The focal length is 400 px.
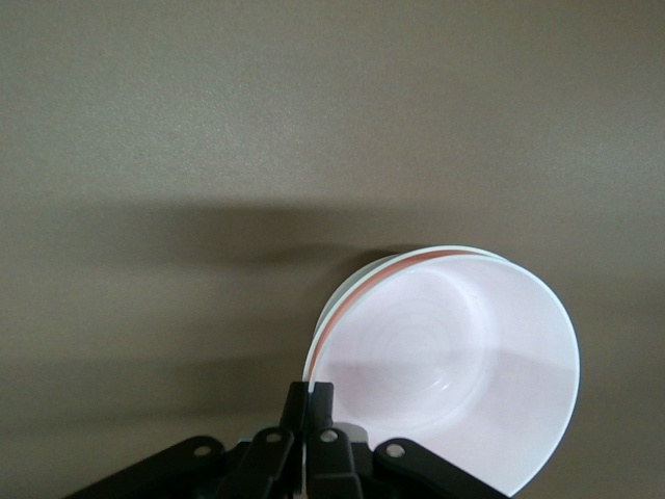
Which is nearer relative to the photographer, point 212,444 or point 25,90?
point 212,444

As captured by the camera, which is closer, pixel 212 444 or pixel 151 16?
pixel 212 444

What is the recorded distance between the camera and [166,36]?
16.1 centimetres

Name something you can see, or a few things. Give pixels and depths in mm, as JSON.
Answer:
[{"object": "pink bowl", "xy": [447, 364], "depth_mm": 202}]

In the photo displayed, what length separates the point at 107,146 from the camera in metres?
0.164

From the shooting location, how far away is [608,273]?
230 mm

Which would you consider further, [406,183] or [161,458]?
[406,183]

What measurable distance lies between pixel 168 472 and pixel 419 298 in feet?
0.424

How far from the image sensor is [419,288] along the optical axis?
0.631 feet

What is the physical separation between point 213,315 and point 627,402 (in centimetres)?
26.4

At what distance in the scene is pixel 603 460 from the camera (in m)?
0.264

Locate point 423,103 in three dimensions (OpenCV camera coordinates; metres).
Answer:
(0.041, -0.070, 0.187)

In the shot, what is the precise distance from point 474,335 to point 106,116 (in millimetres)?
191

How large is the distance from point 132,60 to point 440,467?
0.180m

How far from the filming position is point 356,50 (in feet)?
0.580

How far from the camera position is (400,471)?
0.101 meters

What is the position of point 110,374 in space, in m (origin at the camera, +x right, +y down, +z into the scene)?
(-0.104, 0.056, 0.184)

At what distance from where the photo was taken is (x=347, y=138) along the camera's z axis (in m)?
0.184
